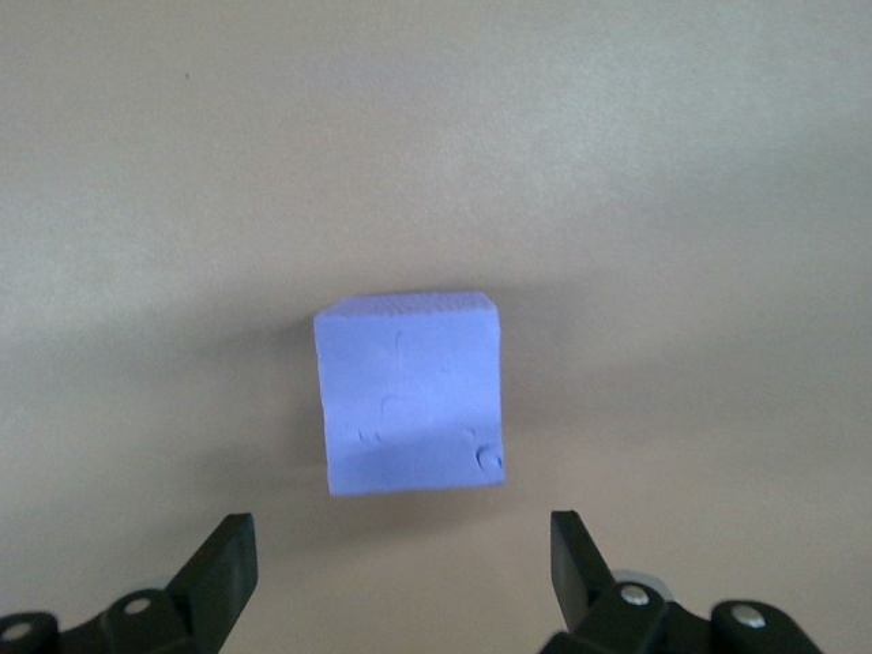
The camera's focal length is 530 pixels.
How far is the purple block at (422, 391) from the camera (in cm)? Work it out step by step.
True span ≈ 5.6 cm
Opposite edges: (322, 398), (499, 386)
Span in pixels = √((499 - 322)² + (398 - 386)²) = 177 px
Depth = focal length × true span / span in pixels = 530 × 5.6 / 177 = 16.8 cm
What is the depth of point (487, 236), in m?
0.216
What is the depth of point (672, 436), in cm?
23.4
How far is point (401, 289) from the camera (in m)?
0.220
